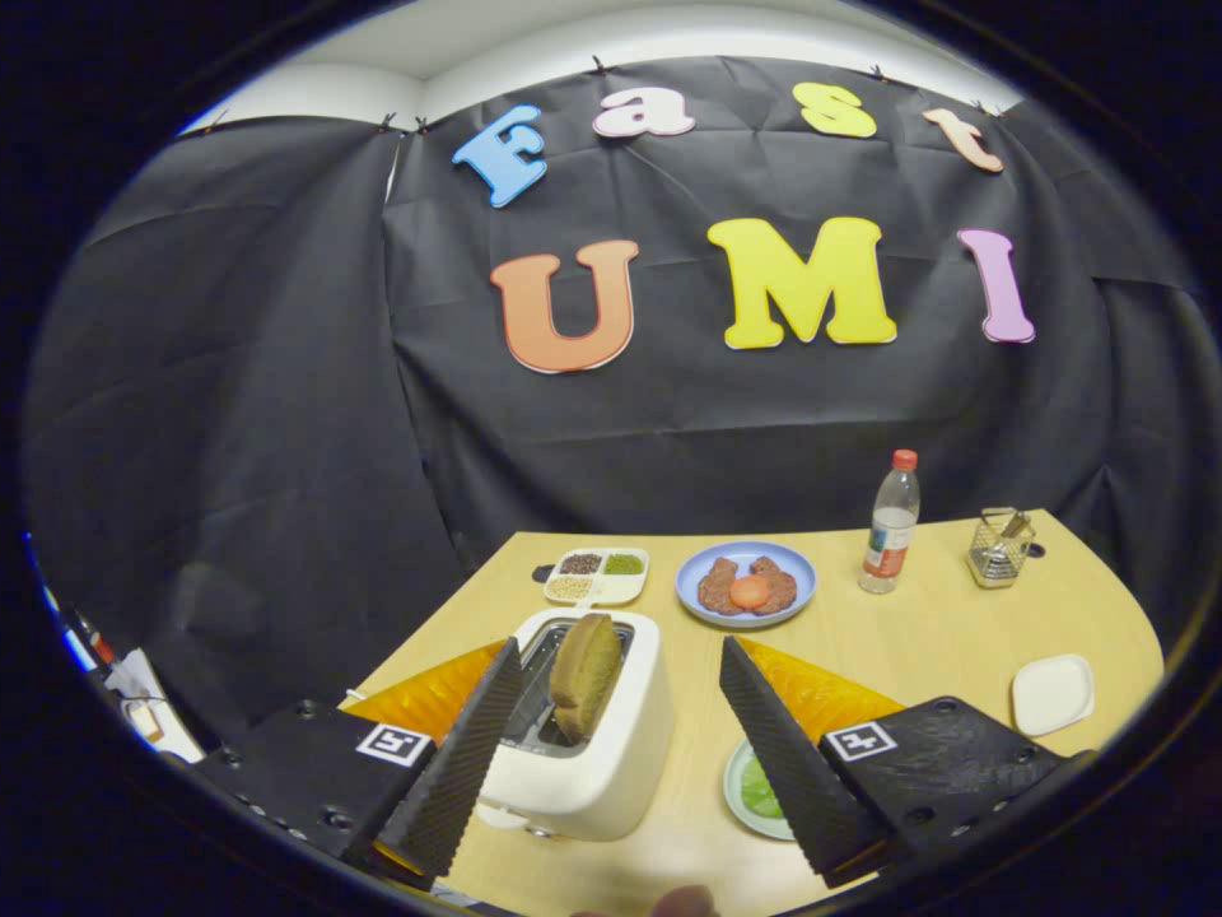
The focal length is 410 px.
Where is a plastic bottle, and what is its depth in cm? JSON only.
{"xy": [890, 522], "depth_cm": 45.9}
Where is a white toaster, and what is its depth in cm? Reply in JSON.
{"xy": [593, 764], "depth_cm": 17.6}
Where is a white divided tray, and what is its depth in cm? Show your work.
Location: (596, 577)
Opposite edges: (547, 577), (647, 577)
Size in pixels = 647 - 547 = 100 px
Real size ≈ 16.6 cm
Distance = focal length × real size / size in pixels = 410 × 16.6 / 100 = 68.1 cm
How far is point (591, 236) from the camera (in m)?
0.75
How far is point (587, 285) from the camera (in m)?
0.79
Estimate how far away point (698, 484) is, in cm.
86.7
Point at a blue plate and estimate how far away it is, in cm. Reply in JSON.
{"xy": [746, 583], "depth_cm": 55.8}
